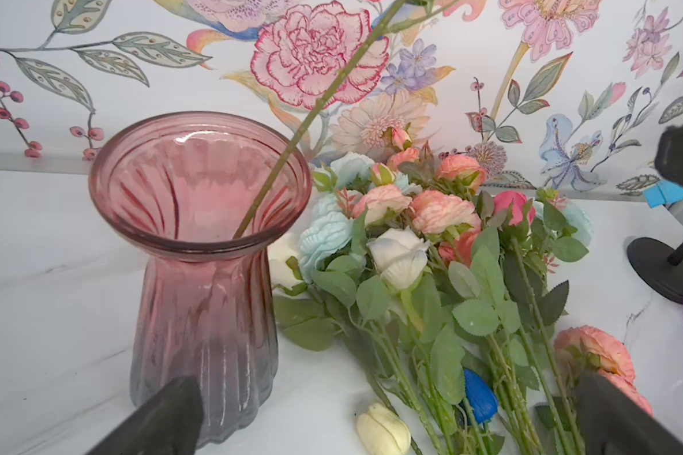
1. If a depth cutoff kept only the closer of the rose at [397, 249] and the pink vase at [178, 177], would the rose at [397, 249] be kept?
no
2. With pixel x growing to the right, is the gripper's x-coordinate smaller or larger than the blue tulip at [478, 393]'s in the camera image?
smaller
3. Which would survive longer if the image were gradually cropped from the left: the pink vase or the rose at [397, 249]?
the rose
4. Pushing the pink vase in a straight line until it touches the blue tulip at [478, 393]: which way does the pink vase travel in the camera's view, right or left?
right
